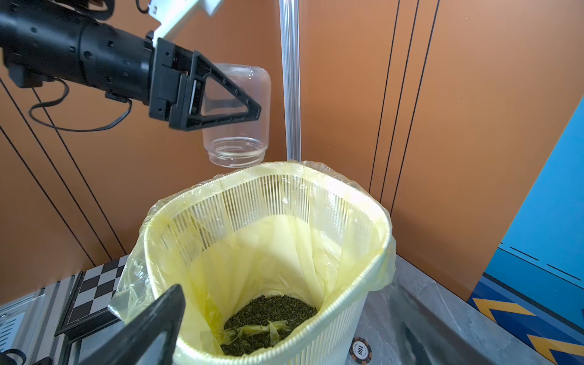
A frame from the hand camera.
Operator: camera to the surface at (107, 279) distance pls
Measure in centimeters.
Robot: The camera is 49.8 cm from the surface at (107, 279).
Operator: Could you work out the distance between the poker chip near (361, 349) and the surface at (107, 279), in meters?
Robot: roughly 0.591 m
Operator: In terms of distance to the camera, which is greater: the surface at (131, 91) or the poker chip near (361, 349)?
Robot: The poker chip near (361, 349) is more distant.
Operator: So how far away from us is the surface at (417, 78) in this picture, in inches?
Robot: Roughly 16.7 in from the viewpoint.
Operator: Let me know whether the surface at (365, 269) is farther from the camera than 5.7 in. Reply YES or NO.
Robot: YES
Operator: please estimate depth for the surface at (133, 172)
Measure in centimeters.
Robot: It's 55.7 cm away.
